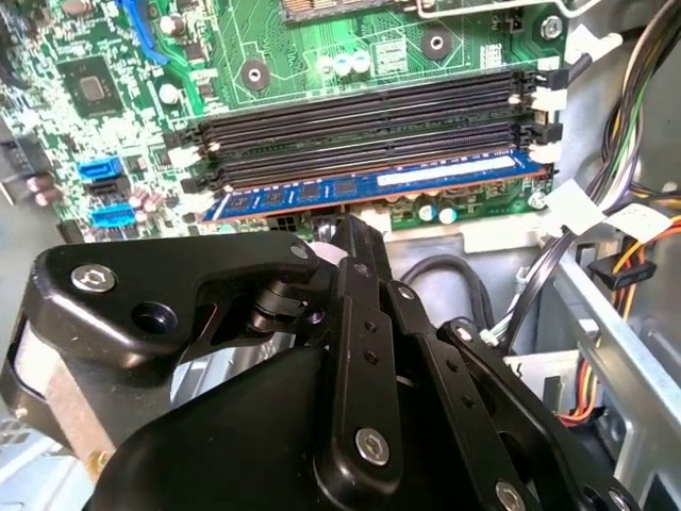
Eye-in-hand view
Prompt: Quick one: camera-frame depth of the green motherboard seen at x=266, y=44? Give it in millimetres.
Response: 169

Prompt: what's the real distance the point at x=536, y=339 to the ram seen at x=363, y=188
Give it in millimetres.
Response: 151

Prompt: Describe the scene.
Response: A black robotic gripper reaches into an open metal computer case. Behind it is a green circuit board with black memory slots, one of which has a blue memory module in or against it. Bundles of coloured cables run down the right side.

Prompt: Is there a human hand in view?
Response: No, there is no human hand in view.

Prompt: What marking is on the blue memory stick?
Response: A long white label strip

